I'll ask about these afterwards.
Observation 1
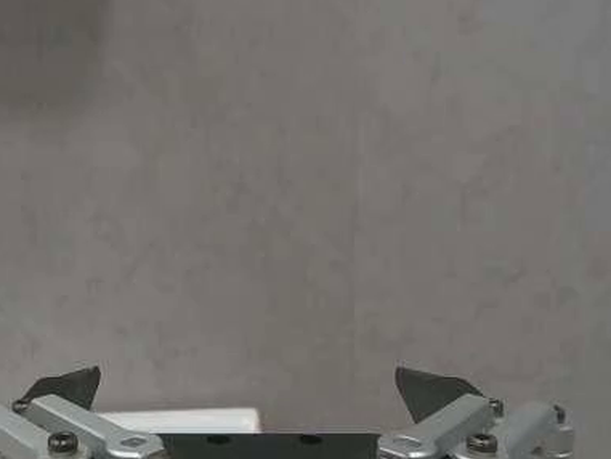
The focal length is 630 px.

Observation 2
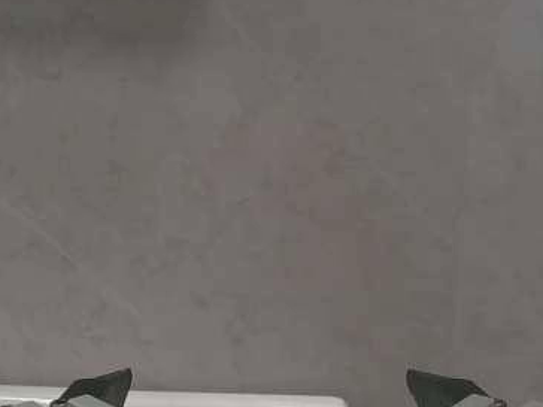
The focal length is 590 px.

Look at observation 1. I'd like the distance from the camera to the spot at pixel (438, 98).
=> 476 millimeters.
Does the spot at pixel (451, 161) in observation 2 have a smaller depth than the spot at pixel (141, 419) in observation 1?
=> Yes.
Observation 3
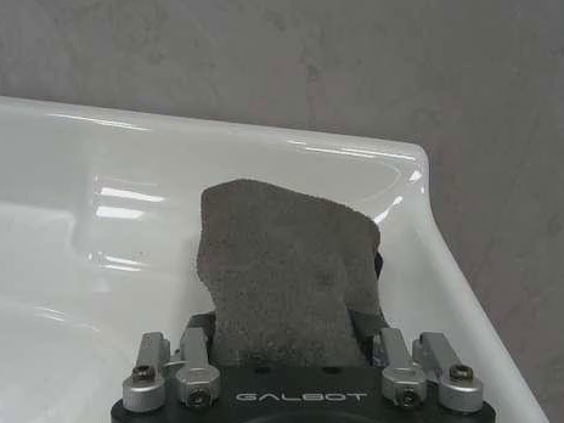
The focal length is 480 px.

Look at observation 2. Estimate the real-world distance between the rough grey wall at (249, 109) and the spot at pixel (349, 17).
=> 90 millimeters.
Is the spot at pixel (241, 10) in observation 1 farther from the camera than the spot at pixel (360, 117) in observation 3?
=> Yes.
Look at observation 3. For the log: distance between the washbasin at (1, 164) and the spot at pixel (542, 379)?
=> 476 millimeters.
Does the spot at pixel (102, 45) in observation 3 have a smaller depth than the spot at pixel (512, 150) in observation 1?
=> Yes.
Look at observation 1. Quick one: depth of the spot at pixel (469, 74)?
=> 476 millimeters.
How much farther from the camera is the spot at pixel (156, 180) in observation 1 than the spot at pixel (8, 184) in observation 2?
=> 66 millimeters.
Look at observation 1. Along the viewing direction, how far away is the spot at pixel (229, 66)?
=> 446 millimeters.
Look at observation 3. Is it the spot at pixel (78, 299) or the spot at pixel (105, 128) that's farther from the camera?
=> The spot at pixel (105, 128).
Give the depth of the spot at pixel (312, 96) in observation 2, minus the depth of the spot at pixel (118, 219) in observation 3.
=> 110 millimeters.
